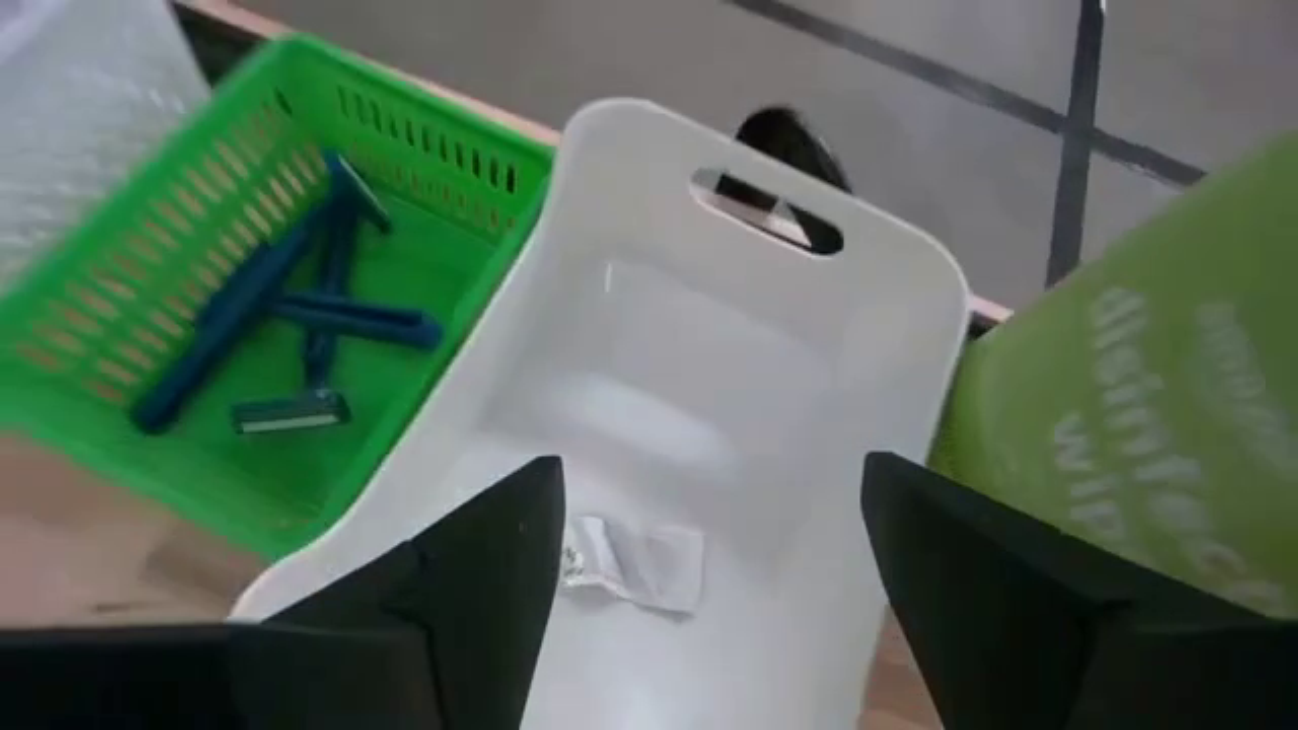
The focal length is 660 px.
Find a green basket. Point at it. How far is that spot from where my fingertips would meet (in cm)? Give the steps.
Where the fingertips would meet: pixel (724, 477), depth ≈ 10.9 cm
Green basket: pixel (96, 315), depth ≈ 20.2 cm
Forward = object depth − fingertip depth = 20.2 − 10.9 = 9.3 cm
Right of the fingertips ≈ -18.6 cm
Down from the fingertips ≈ -3.4 cm
Total distance = √(forward² + right² + down²) = √(9.3² + (-18.6)² + (-3.4)²) = 21.1 cm
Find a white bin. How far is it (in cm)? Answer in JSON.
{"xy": [700, 357], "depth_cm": 26.4}
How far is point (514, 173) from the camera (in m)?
0.237
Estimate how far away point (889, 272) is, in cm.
22.1
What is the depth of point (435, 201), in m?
0.262
